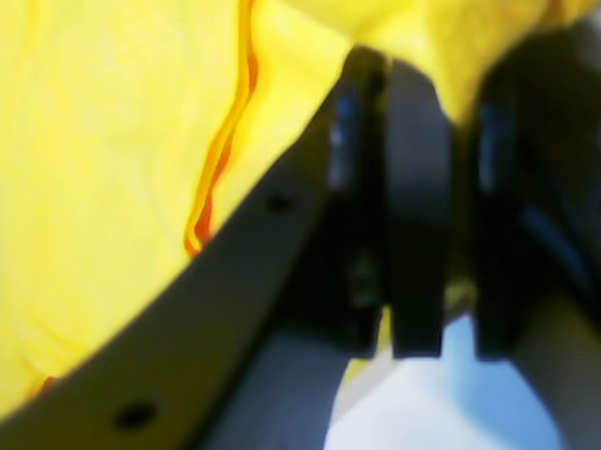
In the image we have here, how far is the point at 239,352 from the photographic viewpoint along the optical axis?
6.9 centimetres

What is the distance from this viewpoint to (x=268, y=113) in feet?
0.49

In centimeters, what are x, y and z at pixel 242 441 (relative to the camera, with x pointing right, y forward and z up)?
(-0.4, 6.9, -1.8)

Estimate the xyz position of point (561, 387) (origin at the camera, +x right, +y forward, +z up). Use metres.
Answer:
(0.030, 0.084, -0.019)

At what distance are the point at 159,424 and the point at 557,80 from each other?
7.6 cm

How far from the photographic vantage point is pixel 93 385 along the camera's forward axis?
6.8 centimetres

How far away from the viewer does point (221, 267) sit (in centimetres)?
7.9

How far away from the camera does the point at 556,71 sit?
0.352 ft

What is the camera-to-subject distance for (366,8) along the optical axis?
100 millimetres

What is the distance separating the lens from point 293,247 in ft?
0.26

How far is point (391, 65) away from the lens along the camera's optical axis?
0.10m

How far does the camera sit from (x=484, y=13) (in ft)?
0.30

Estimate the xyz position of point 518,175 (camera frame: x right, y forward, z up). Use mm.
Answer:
(26, 88, 6)
